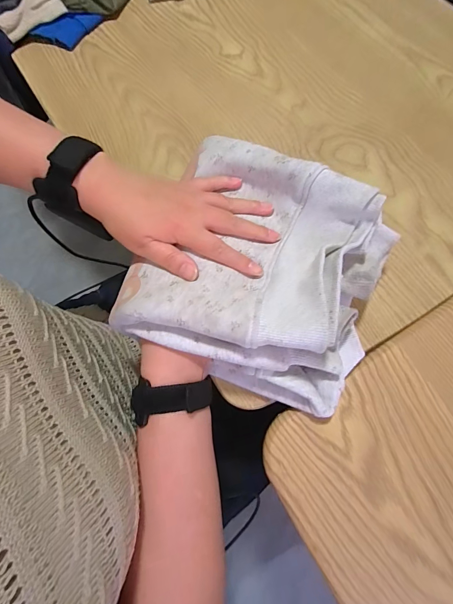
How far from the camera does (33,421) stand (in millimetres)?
198

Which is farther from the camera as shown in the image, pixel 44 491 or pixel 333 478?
pixel 333 478

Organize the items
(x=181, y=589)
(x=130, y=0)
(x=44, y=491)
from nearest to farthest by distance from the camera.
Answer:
(x=44, y=491), (x=181, y=589), (x=130, y=0)

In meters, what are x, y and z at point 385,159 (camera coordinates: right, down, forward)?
(0.196, -0.179, 0.367)

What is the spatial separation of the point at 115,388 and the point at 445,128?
1.602 ft

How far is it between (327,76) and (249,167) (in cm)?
24.5

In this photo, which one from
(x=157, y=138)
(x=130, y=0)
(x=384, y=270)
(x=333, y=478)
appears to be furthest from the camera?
(x=130, y=0)

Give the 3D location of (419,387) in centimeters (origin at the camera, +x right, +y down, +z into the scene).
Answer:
(18.0, 7.5, 29.6)

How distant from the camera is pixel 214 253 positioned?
27.1 cm

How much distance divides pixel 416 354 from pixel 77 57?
23.28 inches

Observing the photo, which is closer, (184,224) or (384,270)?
(184,224)

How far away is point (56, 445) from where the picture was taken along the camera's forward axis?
201 mm

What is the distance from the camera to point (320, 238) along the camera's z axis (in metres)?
0.288

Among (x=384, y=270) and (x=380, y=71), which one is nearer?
(x=384, y=270)

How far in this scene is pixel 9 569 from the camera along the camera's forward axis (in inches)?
6.18

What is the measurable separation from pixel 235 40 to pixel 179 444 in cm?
52.5

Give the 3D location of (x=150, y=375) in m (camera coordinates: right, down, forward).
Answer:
(-0.061, 0.056, 0.268)

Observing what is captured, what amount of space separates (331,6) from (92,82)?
0.380 metres

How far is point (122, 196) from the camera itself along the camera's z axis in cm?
26.2

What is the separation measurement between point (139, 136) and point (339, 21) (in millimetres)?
349

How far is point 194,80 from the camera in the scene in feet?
1.375

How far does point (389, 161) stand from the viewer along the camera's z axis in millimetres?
365

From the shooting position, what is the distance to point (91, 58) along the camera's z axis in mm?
438
